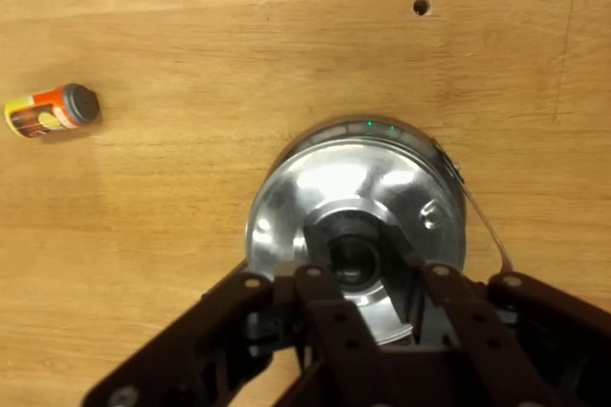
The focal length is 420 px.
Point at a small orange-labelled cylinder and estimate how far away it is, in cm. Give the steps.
Pixel: (52, 112)
Endpoints: (6, 121), (97, 100)
Size in pixels = sqrt((97 - 6)**2 + (121 - 100)**2) = 93 px
True size ~ 6.1 cm
Distance from the camera = focal length * true size / size in pixels = 420 * 6.1 / 93 = 27.5 cm
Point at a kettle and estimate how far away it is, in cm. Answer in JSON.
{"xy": [372, 130], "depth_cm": 18.4}
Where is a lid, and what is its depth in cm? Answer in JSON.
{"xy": [341, 174], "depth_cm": 18.0}
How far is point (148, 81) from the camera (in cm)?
29.1
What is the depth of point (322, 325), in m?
0.093
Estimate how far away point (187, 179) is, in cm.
30.8
